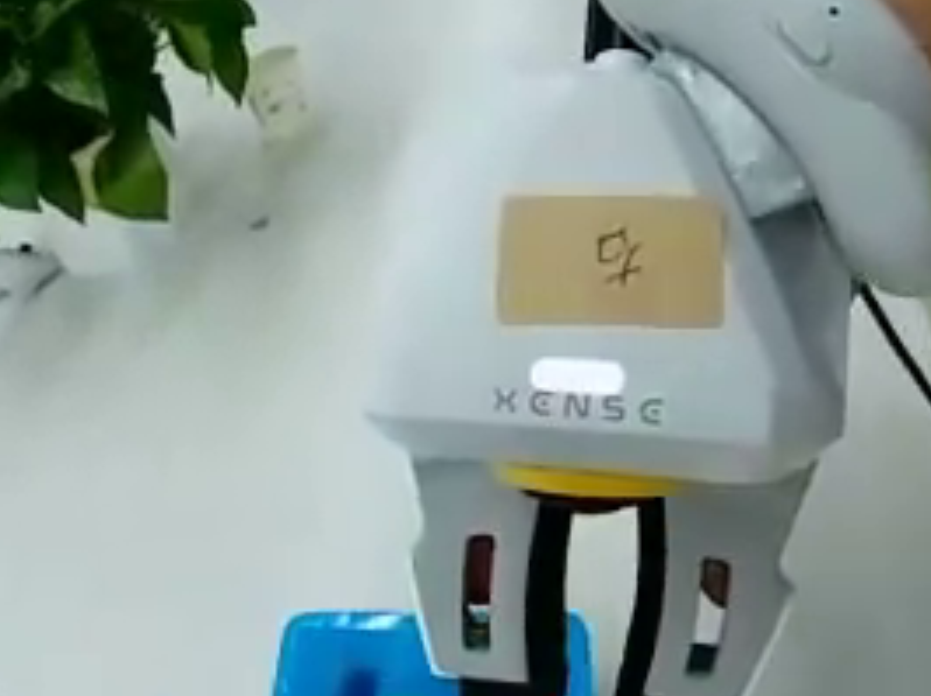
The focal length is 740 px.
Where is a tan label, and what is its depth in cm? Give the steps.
Pixel: (638, 264)
Opposite edges: (498, 262), (722, 262)
Size in pixels = 722 - 498 = 224 px
True size: about 2.6 cm
Depth = focal length * true size / size in pixels = 740 * 2.6 / 224 = 8.6 cm
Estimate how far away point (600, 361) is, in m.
0.08
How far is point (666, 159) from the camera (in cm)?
8.4
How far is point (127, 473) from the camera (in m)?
0.41
